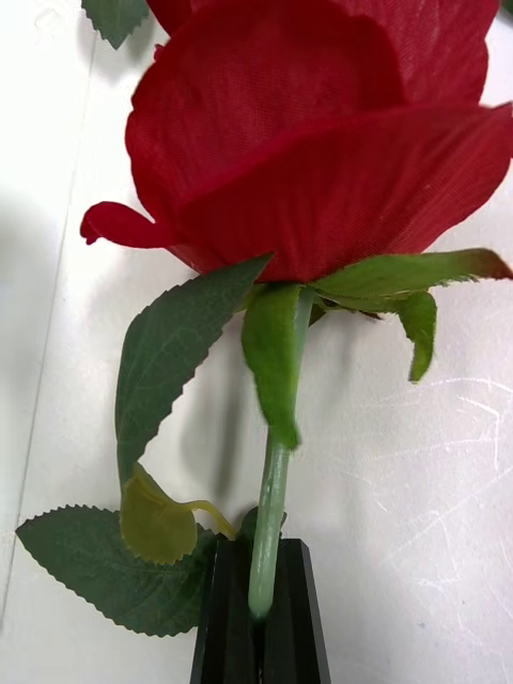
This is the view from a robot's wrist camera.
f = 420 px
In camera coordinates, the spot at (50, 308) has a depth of 5.2 inches.
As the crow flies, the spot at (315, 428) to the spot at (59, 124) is 5.2 inches.
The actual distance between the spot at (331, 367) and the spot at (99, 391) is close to 2.7 inches.
